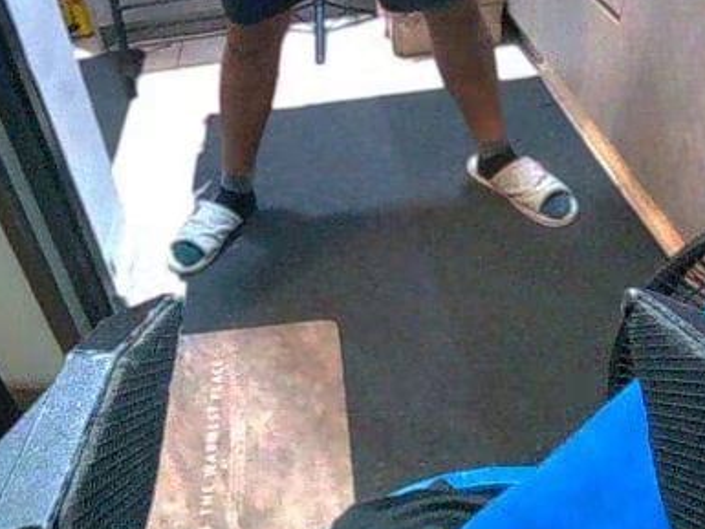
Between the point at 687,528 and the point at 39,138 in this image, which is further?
the point at 39,138

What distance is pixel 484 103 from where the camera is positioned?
52.34 inches

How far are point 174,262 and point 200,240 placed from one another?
60mm

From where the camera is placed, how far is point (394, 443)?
3.375 feet

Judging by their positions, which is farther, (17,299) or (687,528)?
(17,299)

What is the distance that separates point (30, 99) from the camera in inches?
36.66

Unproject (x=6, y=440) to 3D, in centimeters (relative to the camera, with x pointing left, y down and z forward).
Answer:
(3.6, 1.8, 7.7)

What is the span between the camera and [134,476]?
0.09 metres

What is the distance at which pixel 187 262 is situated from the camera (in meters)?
1.30

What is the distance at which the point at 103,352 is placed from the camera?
8.9cm

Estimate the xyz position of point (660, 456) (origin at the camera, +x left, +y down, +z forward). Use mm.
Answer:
(-42, 26, 105)

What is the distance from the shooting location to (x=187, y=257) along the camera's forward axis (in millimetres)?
1309

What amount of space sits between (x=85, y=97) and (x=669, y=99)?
0.92 meters

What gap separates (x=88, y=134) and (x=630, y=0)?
3.012ft

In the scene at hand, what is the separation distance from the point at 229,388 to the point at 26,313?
0.31 metres

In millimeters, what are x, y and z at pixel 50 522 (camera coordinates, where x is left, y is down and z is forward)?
(28, 24, 68)

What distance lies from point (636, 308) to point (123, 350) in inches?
2.89

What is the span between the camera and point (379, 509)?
1.386 ft

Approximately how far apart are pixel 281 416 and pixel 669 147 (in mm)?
748

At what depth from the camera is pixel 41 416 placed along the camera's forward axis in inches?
3.12
